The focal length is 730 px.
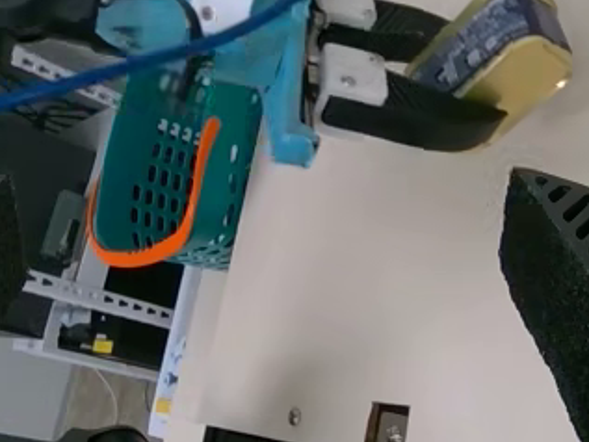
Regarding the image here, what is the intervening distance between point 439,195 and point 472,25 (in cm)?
18.3

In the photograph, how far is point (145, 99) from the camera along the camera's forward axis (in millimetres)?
1010

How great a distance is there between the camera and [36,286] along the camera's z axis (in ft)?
4.26

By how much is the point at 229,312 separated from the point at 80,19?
40.3cm

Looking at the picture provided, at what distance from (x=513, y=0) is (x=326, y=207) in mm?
318

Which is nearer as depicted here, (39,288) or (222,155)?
(222,155)

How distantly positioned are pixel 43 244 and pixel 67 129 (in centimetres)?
34.9

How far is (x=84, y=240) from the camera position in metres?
1.35

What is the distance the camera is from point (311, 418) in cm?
59.2

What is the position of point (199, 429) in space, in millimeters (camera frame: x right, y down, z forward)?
(-92, 204, 719)

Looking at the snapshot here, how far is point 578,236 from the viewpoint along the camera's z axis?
0.319 ft

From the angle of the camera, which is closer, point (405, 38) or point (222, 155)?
point (405, 38)

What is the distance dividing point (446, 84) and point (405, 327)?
0.21 m

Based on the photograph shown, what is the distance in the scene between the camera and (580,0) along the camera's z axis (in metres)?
0.50

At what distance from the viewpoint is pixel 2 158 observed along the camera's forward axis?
4.390ft

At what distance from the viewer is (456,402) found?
0.48 m

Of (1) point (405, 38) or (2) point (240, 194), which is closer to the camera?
(1) point (405, 38)

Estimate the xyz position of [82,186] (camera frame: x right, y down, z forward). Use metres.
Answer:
(-0.407, -0.067, 1.409)

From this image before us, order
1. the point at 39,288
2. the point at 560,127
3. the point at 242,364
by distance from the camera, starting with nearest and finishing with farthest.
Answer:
the point at 560,127
the point at 242,364
the point at 39,288

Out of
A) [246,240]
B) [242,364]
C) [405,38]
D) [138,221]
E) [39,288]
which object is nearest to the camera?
[405,38]

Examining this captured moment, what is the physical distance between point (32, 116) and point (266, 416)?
1.08 meters

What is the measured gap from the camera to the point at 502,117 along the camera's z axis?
40.0 centimetres

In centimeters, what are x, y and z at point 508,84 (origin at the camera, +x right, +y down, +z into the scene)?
(11.4, -7.3, 38.7)
